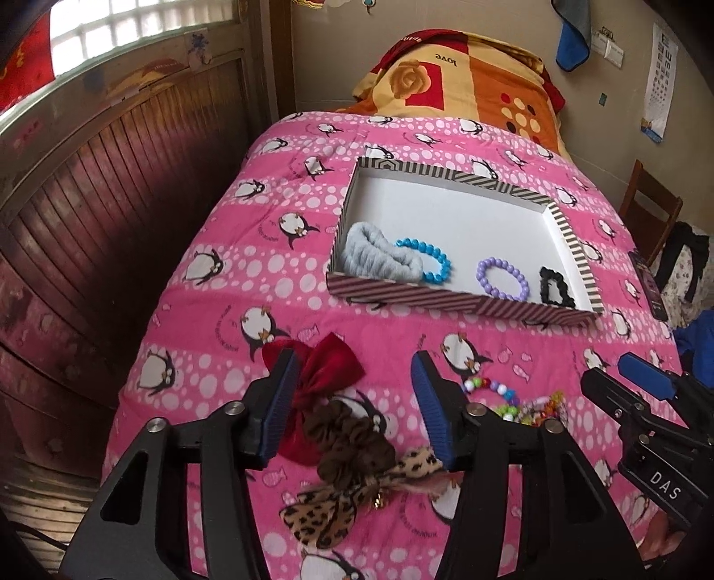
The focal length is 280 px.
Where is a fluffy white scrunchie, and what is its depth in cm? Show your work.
Position in the image: (368, 254)
Endpoints: (344, 246), (420, 257)
Span in pixels = √((420 − 344)² + (257 − 246)²) = 77 px
Real span ≈ 7.1 cm
Depth = focal length × real span ÷ span in pixels = 280 × 7.1 ÷ 77 = 25.8 cm
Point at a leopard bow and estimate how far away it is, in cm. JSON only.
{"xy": [335, 516], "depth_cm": 13.0}
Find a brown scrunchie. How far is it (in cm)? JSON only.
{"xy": [355, 452], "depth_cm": 16.6}
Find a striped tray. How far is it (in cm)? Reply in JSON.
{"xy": [358, 288], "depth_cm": 25.1}
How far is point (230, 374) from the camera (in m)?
0.217
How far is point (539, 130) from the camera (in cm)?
47.2
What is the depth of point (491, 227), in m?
0.339
